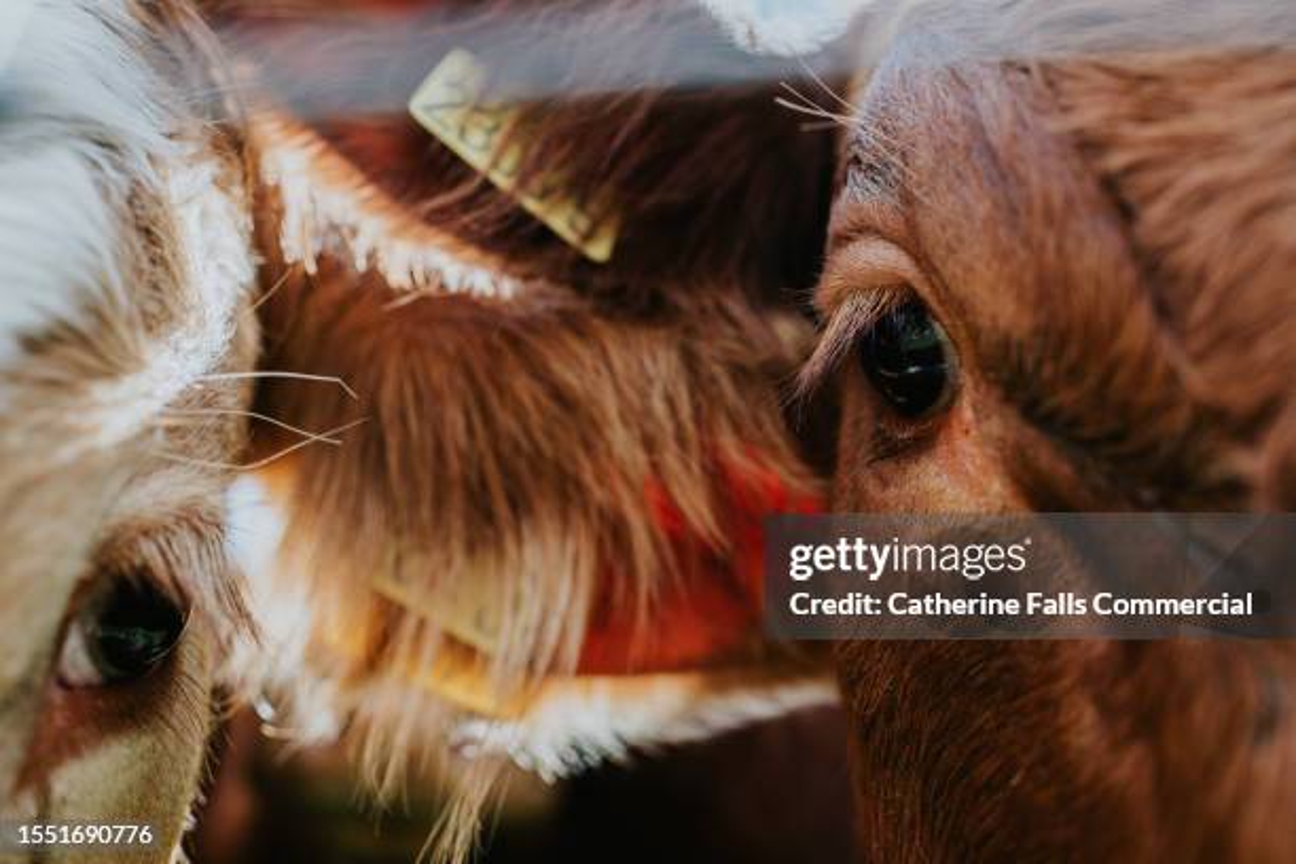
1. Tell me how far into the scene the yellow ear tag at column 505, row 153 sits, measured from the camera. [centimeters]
46.8 cm
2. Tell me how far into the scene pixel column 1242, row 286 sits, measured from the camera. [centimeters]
35.2 cm
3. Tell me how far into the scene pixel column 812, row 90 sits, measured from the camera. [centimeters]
46.1 cm
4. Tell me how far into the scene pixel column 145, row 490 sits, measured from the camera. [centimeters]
40.9 cm
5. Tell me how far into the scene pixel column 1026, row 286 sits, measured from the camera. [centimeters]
37.3 cm
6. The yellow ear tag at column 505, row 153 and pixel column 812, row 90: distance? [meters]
0.073 m
